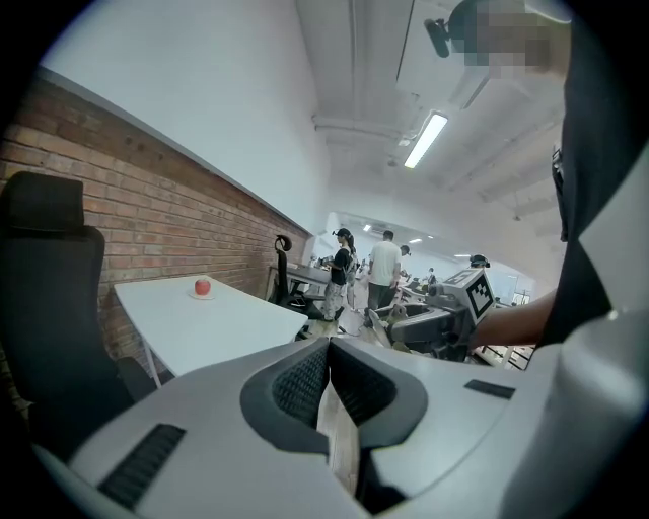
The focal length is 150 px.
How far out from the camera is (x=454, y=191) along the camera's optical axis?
9.859ft

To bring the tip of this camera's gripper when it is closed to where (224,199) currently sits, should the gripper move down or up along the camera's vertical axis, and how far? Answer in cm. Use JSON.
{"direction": "up", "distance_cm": 52.1}

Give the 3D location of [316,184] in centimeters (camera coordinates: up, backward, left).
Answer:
(139.1, -257.6, 19.6)

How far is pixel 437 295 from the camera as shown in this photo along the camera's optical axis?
0.230 metres

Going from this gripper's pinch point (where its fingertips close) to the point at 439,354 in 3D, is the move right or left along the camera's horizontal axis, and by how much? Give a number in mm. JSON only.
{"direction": "right", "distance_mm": 174}

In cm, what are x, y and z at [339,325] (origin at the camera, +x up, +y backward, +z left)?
(-108.2, -248.1, -19.3)

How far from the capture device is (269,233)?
5.691 feet

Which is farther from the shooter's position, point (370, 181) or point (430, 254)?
point (430, 254)

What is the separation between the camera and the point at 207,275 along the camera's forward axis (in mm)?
972

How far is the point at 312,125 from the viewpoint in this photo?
5.467 feet

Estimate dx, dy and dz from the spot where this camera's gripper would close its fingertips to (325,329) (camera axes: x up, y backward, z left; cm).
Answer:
(-99.7, -214.4, 5.1)

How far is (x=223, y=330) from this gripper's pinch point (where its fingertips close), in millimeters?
558

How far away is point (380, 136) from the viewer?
1.724 meters

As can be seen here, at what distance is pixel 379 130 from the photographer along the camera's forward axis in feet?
5.304

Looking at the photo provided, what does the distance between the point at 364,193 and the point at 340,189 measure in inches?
22.30

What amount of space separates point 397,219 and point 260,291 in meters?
3.146

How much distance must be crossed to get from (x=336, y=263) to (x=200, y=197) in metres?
1.762

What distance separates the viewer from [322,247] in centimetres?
385.2

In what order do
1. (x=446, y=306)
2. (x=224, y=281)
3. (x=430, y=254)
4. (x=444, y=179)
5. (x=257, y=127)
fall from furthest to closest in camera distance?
(x=430, y=254) > (x=444, y=179) > (x=224, y=281) > (x=257, y=127) > (x=446, y=306)

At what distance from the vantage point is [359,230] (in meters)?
4.618

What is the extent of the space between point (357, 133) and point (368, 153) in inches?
32.62

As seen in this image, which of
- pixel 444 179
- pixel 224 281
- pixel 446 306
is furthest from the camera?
pixel 444 179

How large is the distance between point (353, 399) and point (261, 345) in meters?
0.513

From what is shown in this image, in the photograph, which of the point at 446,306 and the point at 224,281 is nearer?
the point at 446,306

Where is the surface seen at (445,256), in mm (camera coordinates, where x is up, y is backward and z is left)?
(164, -4080, -3657)

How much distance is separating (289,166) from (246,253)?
1.048 metres
